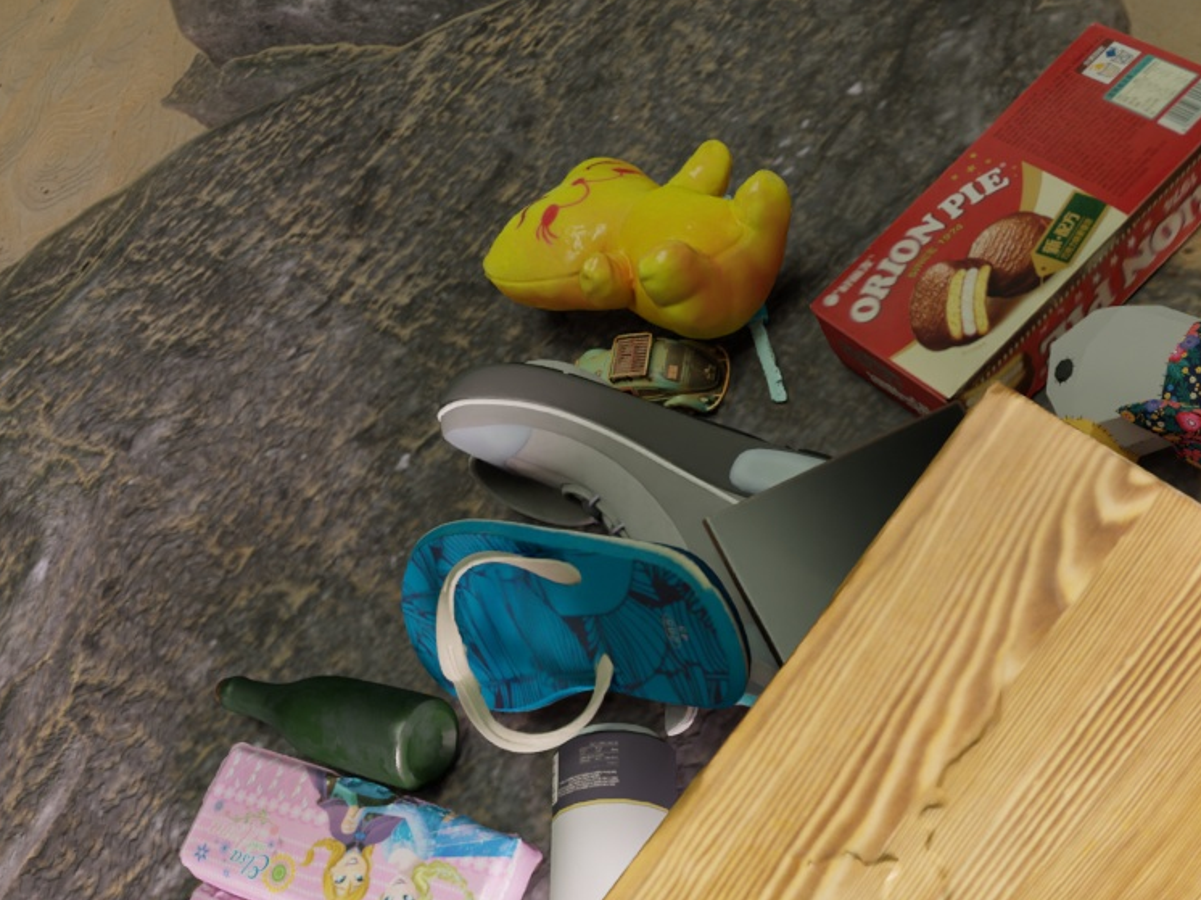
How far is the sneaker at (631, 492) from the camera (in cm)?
77.5
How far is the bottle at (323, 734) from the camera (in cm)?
88.1
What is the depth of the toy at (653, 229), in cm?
92.1
